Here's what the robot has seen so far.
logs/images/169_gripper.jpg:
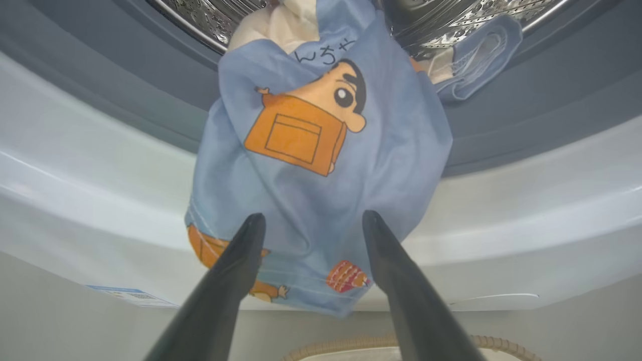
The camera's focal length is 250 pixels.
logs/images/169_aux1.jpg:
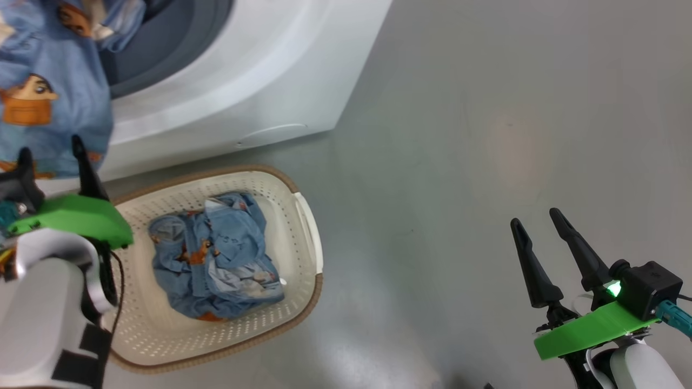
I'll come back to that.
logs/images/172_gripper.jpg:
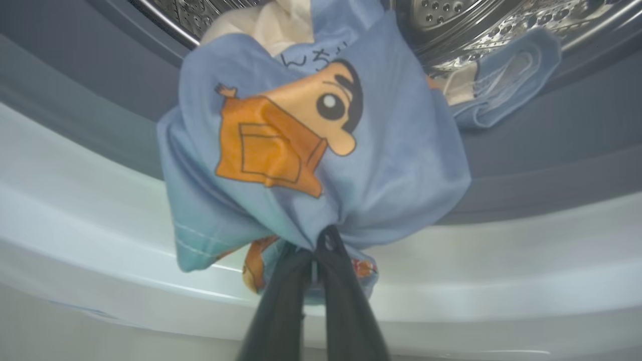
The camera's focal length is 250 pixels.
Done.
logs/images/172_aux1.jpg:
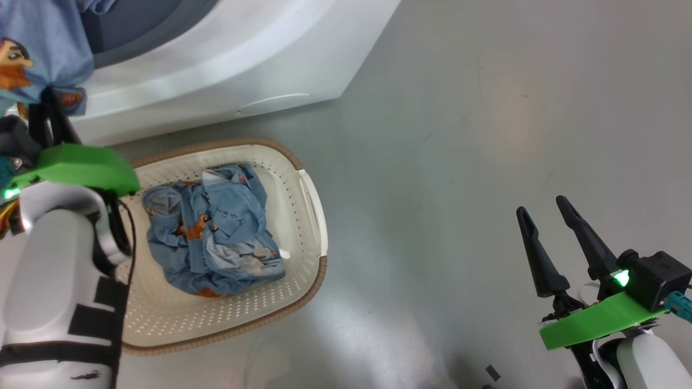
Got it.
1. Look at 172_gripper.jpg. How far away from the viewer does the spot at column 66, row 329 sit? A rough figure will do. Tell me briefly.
It's about 30 centimetres away.
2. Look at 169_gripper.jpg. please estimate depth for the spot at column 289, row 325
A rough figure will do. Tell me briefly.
Depth: 34 centimetres.
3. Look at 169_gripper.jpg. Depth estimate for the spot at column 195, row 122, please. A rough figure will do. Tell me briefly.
Its depth is about 11 centimetres.
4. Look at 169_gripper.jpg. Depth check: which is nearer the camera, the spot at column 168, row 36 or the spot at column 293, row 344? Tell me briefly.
The spot at column 168, row 36, it seems.
